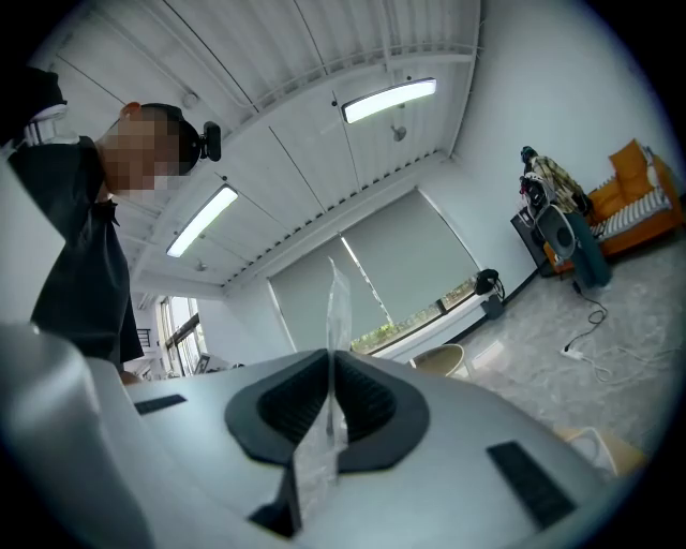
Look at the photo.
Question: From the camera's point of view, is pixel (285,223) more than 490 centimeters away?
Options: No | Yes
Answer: No

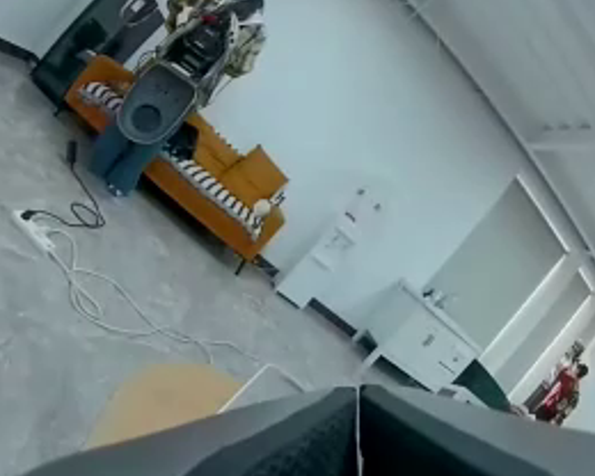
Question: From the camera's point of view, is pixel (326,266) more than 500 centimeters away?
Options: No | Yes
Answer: No

